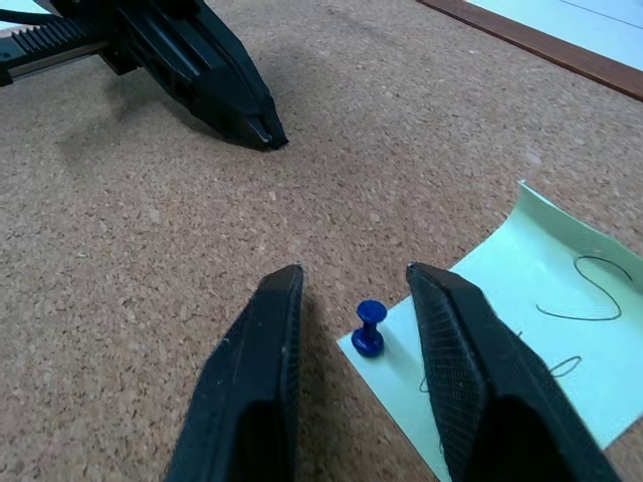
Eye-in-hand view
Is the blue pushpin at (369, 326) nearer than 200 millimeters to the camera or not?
Yes
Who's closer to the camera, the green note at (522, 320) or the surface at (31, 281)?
green note at (522, 320)
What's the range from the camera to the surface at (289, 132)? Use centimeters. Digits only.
16.0
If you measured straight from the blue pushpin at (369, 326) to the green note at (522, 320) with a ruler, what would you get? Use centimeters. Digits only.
4.1
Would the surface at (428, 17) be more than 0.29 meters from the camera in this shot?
No
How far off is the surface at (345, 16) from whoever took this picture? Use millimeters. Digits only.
234
